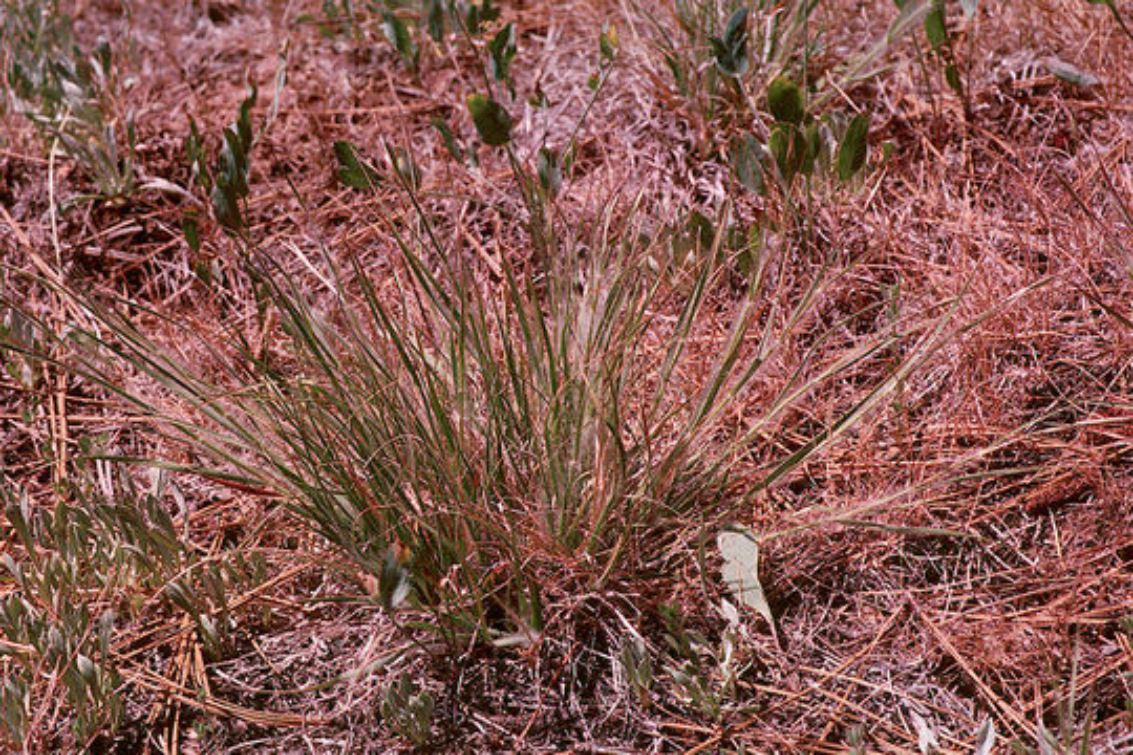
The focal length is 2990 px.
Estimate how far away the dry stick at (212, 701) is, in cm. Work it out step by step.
Edge pixels: (122, 671), (329, 724)
Physical size: about 10.7 cm
Apparent size = sqrt((329 - 122)^2 + (724 - 671)^2) = 214 px
Distance from the camera = focal length * physical size / apparent size = 2990 * 10.7 / 214 = 149.5 cm
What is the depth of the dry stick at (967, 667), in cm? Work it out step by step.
Edge pixels: (907, 602), (1030, 732)
Physical size: about 8.8 cm
Apparent size = sqrt((1030 - 907)^2 + (732 - 602)^2) = 179 px
Distance from the camera = focal length * physical size / apparent size = 2990 * 8.8 / 179 = 147.0 cm
